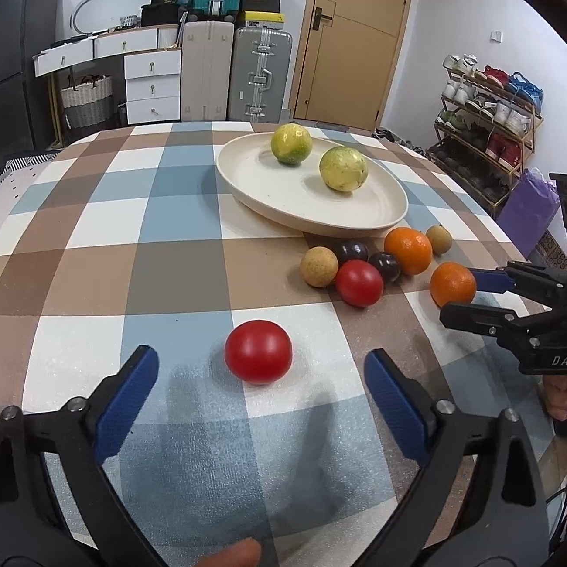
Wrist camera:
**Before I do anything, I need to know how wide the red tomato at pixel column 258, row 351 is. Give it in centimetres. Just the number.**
4

